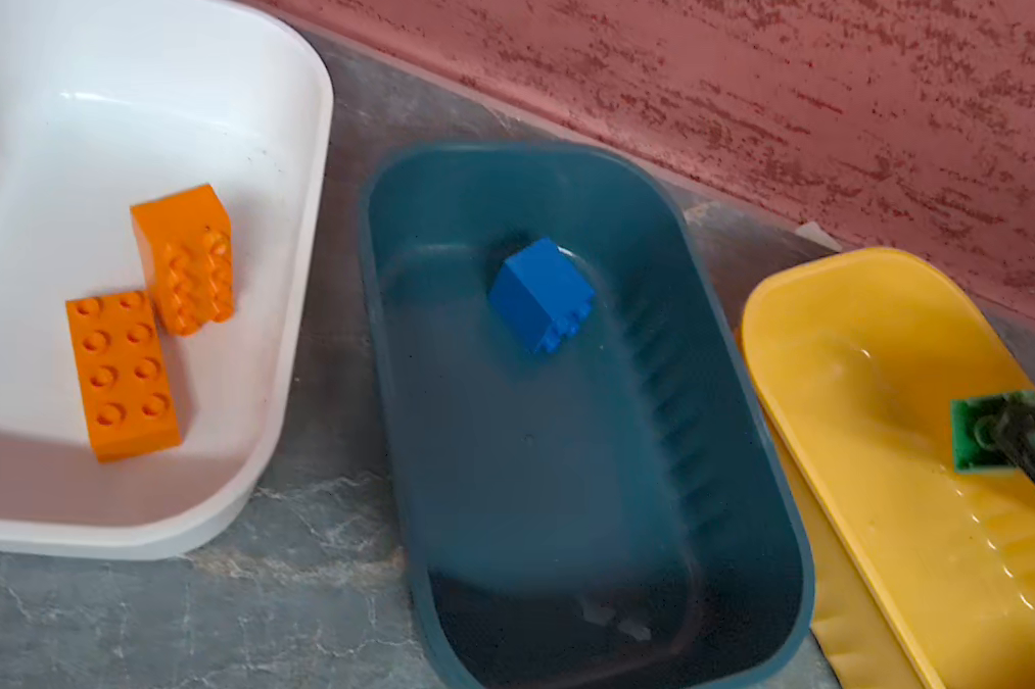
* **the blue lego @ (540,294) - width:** 44 mm
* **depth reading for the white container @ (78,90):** 346 mm
